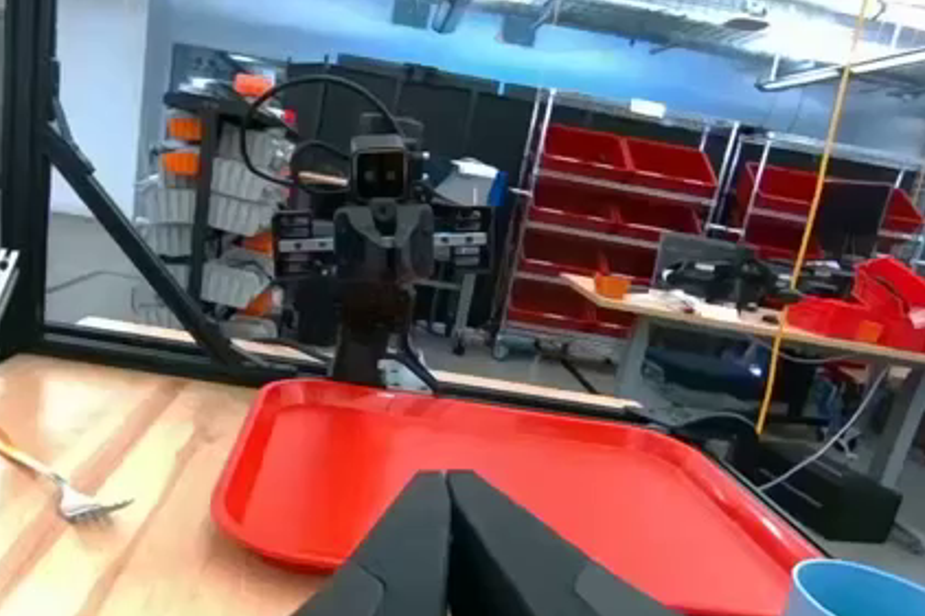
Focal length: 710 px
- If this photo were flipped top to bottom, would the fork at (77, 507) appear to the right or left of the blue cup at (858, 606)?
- Left.
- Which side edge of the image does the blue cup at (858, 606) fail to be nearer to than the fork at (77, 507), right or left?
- Left.
